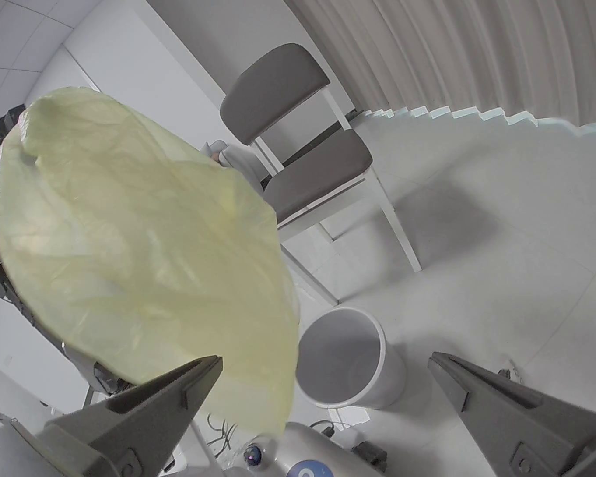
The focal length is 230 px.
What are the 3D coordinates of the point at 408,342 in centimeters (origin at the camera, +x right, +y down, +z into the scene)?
(30.8, 29.7, 56.0)

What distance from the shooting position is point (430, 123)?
1300mm

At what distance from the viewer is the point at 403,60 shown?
49.06 inches

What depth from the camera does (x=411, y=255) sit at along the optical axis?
25.58 inches

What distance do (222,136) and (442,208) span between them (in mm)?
2156

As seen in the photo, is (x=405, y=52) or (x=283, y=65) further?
(x=405, y=52)

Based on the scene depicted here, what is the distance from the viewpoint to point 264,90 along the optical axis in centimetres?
69.6

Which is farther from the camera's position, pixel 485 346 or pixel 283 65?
pixel 283 65

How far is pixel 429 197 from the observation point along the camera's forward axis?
879 mm

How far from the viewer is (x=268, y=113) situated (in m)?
0.74

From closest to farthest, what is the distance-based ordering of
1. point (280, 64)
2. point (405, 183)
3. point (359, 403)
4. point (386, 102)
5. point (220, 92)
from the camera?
point (359, 403) < point (280, 64) < point (405, 183) < point (220, 92) < point (386, 102)

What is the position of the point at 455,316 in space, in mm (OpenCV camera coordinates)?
(430, 214, 514)

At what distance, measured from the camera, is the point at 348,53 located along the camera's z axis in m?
1.68

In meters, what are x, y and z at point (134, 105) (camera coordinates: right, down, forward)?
(-1.708, -1.358, 1.884)

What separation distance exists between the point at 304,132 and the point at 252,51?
3.384 feet

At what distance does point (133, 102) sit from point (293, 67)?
2.25 m

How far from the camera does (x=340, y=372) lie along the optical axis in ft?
1.89

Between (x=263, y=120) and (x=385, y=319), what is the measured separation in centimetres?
78.9

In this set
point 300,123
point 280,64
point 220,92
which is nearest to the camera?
point 280,64

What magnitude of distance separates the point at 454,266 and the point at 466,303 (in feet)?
0.45

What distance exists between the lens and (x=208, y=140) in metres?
2.19

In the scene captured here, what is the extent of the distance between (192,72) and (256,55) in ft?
3.04

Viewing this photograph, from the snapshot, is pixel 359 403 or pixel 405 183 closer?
pixel 359 403
